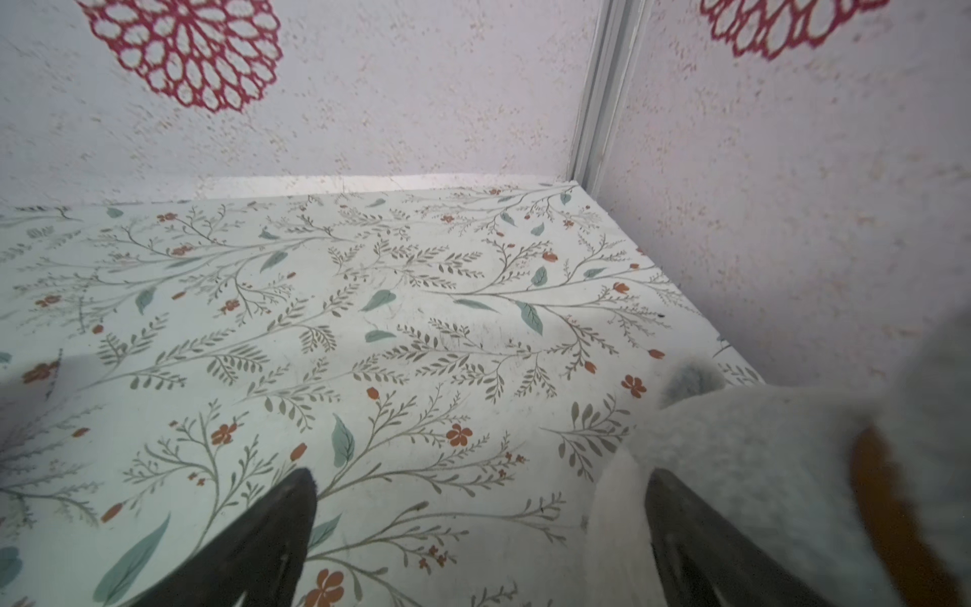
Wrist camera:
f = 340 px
What side-to-side motion aligns the claw with the grey husky plush @ (788,473)?
=> right by 0.078 meters
Give the up/down error between the gripper's forward axis and the grey husky plush @ (788,473), measured in the wrist camera view.
=> up by 0.011 meters
